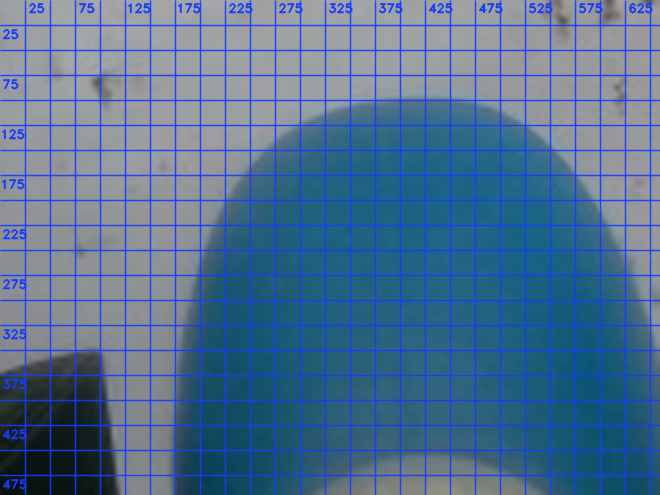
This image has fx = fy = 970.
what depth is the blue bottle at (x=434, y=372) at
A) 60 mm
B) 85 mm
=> B
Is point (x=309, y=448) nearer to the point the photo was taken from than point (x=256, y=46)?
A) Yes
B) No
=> A
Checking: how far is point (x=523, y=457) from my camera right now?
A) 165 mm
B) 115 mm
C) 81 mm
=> C
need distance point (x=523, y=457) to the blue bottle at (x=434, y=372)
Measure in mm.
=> 11 mm
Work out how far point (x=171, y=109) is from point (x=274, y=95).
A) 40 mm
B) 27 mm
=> B
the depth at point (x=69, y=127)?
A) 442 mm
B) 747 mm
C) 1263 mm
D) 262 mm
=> D
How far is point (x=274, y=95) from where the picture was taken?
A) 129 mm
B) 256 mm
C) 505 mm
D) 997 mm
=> B
